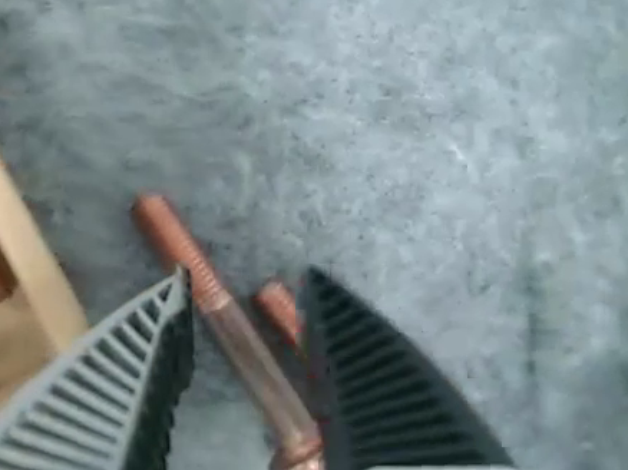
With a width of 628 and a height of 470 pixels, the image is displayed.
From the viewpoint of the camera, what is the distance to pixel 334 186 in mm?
152

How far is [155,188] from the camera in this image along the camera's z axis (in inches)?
5.51

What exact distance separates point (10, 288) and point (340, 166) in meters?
0.077

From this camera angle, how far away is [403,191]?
6.19 inches

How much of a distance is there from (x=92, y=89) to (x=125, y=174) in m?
0.019

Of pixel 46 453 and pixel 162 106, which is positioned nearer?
pixel 46 453

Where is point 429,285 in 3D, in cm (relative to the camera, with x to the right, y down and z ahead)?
(2.7, 1.2, 15.9)

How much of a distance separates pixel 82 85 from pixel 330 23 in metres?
0.058

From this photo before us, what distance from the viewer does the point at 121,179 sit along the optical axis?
13.8 centimetres

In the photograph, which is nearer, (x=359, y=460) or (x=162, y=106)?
(x=359, y=460)

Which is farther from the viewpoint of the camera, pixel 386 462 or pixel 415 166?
pixel 415 166

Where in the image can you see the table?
[448, 89]

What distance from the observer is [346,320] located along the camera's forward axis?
11.1cm

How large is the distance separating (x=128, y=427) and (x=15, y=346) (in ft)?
0.175

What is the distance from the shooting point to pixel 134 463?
8.7 centimetres

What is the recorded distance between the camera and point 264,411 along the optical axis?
13.7 cm

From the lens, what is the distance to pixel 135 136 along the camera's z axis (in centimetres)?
13.9

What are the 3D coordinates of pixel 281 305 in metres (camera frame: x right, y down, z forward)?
(-0.007, 0.015, 0.142)
